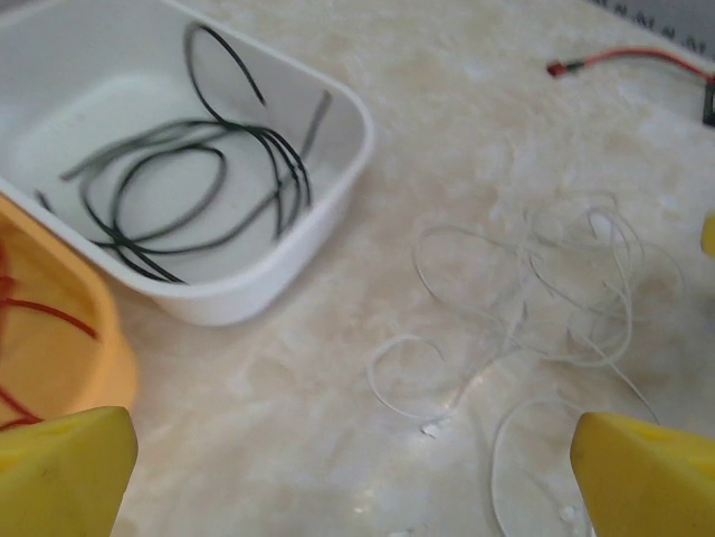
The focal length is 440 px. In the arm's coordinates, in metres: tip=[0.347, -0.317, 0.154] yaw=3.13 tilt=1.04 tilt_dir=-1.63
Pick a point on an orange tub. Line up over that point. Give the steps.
Orange tub: pixel (58, 371)
Spot straight below the gripper: (328, 500)
Error right in the image ≈ -0.142 m
Error up in the image ≈ 0.056 m
Image right, in the arm's axes = (cos(yaw), sin(yaw)) = (cos(3.13), sin(3.13)) = (-1.000, 0.012)
Image up, in the arm's axes = (-sin(yaw), cos(yaw)) = (-0.012, -1.000)
Move = error right × image right + error up × image up = -0.142 × (-1.000, 0.012) + 0.056 × (-0.012, -1.000) = (0.141, -0.058) m
Target = tip + move = (0.347, -0.317) + (0.141, -0.058) = (0.488, -0.375) m
Length of the move = √(0.141² + (-0.058)²) = 0.152 m
Lined up before the move (within 0.02 m)? 0.152 ≥ 0.02, so no
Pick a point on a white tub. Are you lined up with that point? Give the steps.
White tub: pixel (93, 69)
Spot straight below the gripper: (328, 500)
Error right in the image ≈ -0.182 m
Error up in the image ≈ 0.275 m
Image right, in the arm's axes = (cos(yaw), sin(yaw)) = (cos(3.13), sin(3.13)) = (-1.000, 0.012)
Image up, in the arm's axes = (-sin(yaw), cos(yaw)) = (-0.012, -1.000)
Move = error right × image right + error up × image up = -0.182 × (-1.000, 0.012) + 0.275 × (-0.012, -1.000) = (0.179, -0.277) m
Target = tip + move = (0.347, -0.317) + (0.179, -0.277) = (0.526, -0.594) m
Length of the move = √(0.179² + (-0.277)²) = 0.330 m
Lined up (within 0.02 m)? 0.330 ≥ 0.02, so no
